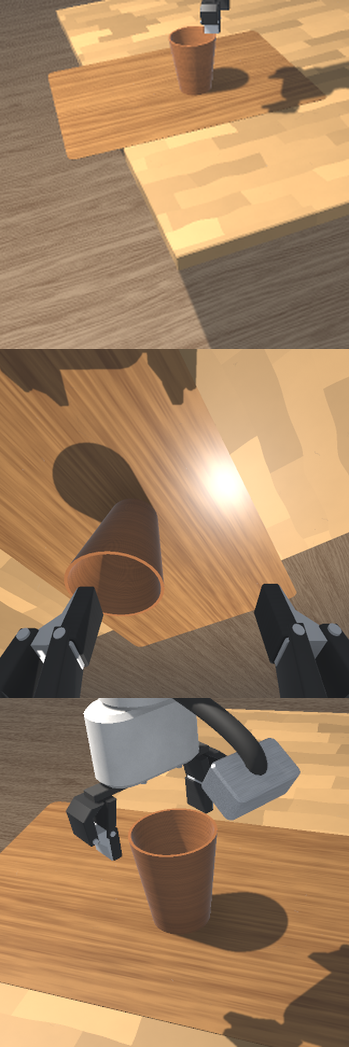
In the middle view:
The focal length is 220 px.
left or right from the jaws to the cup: left
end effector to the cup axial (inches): 4.0
